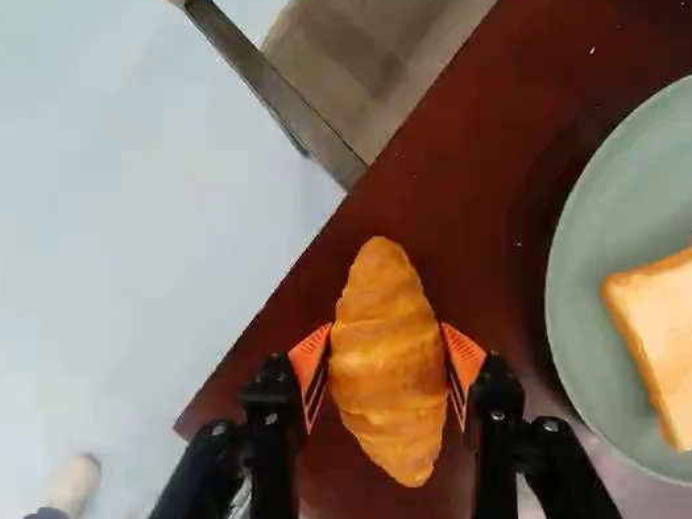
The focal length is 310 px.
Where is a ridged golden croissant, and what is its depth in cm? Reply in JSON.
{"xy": [388, 349], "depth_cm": 15.4}
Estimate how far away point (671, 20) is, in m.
0.183
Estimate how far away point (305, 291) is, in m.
0.196
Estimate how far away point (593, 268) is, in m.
0.190
